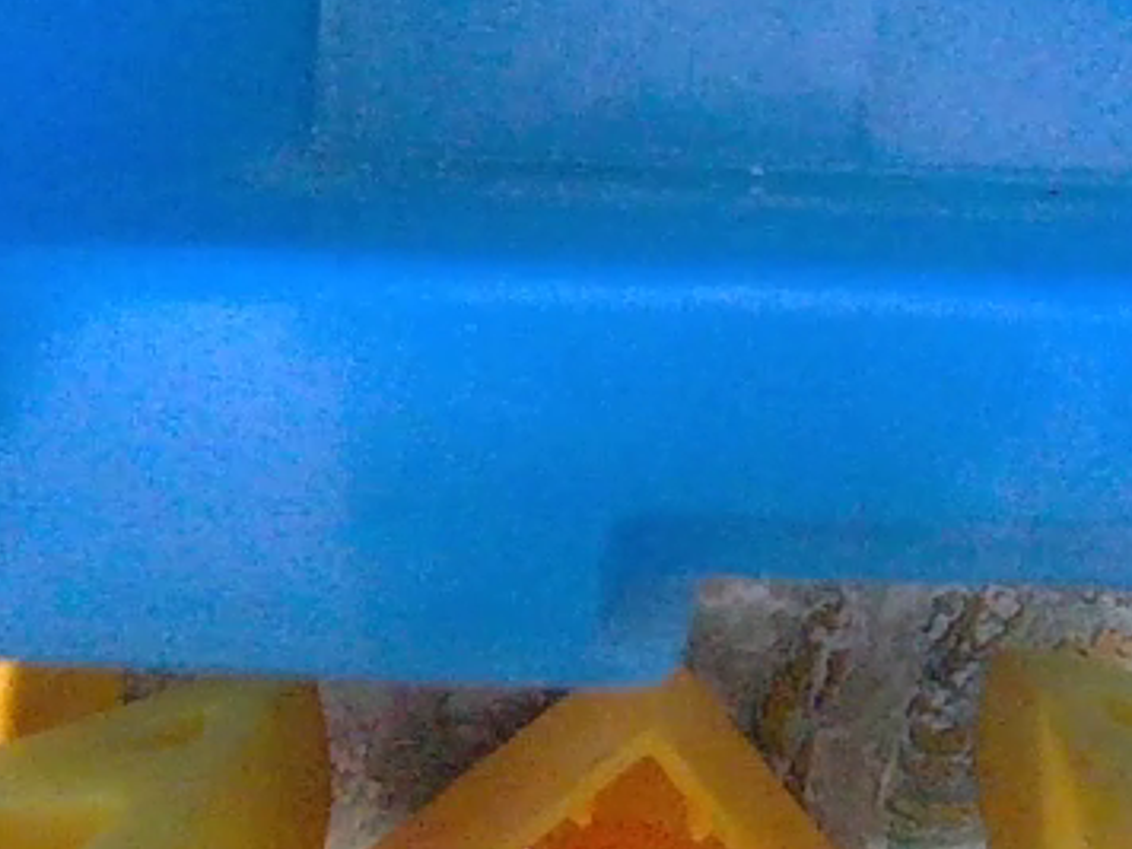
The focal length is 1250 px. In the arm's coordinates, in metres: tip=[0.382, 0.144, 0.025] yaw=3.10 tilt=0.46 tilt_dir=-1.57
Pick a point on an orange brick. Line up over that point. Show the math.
Orange brick: at (586, 806)
Going straight down, the gripper lands at: (654, 719)
Offset right in the picture ≈ -0.004 m
Offset up in the picture ≈ -0.003 m
Picture right, in the arm's axes = (cos(yaw), sin(yaw)) = (cos(3.10), sin(3.10)) = (-0.999, 0.042)
Picture up, in the arm's axes = (-sin(yaw), cos(yaw)) = (-0.042, -0.999)
Move = offset right * picture right + offset up * picture up = -0.004 * (-0.999, 0.042) + (-0.003) * (-0.042, -0.999) = (0.004, 0.003) m
Goal = tip + move = (0.382, 0.144) + (0.004, 0.003) = (0.386, 0.147) m
Length of the move = sqrt(0.004^2 + 0.003^2) = 0.005 m
Lined up before moving (within 0.02 m)? 0.005 < 0.02, so yes
